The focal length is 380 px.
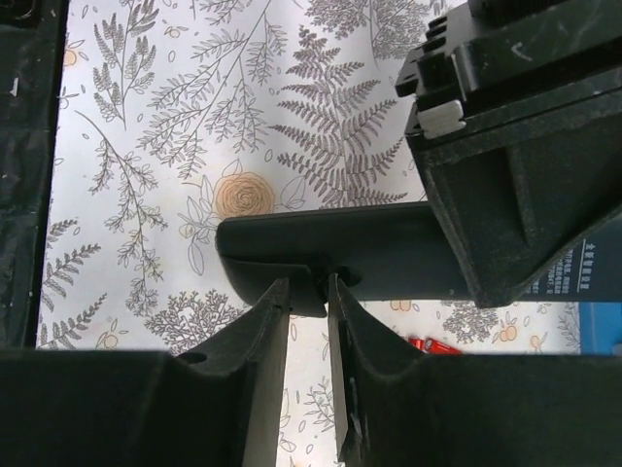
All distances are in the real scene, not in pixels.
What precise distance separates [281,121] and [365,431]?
234 millimetres

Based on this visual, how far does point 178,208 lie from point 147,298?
58 millimetres

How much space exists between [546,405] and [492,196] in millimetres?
95

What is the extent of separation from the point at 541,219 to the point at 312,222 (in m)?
0.084

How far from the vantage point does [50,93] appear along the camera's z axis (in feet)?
0.752

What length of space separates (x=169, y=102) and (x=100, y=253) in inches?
4.10

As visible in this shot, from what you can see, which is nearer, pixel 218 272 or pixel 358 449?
pixel 358 449

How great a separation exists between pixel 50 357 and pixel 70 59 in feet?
0.858

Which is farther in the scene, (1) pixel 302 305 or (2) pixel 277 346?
(1) pixel 302 305

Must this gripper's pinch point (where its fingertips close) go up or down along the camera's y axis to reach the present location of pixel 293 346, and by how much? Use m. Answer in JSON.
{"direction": "down", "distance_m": 0.052}

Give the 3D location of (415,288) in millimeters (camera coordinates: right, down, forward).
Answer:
(44, 21, 160)

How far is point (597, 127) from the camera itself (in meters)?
0.098

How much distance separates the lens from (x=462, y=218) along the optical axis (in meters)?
0.121

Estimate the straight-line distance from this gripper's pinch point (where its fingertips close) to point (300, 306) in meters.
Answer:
0.027

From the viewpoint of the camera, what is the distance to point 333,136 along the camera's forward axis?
0.274 meters

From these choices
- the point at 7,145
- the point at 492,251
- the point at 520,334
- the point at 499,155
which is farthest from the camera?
the point at 520,334

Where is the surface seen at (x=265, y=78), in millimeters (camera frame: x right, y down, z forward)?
(-32, -111, 265)

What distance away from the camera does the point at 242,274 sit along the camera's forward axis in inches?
6.87

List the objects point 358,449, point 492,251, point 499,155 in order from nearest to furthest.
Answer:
point 358,449, point 499,155, point 492,251

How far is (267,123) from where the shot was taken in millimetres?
262

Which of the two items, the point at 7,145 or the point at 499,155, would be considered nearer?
the point at 499,155

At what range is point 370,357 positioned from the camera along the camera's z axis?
0.075m

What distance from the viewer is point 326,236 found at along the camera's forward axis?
15.9 centimetres

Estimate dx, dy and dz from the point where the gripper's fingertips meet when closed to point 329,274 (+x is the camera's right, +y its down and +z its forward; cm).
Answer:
(0.9, -0.3, 1.3)

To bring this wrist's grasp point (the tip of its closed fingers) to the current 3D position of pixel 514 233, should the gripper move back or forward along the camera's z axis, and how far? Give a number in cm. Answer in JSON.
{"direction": "back", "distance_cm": 2.5}

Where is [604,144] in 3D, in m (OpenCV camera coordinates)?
(0.078, -0.025, 0.100)

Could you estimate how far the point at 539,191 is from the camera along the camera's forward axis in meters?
0.111
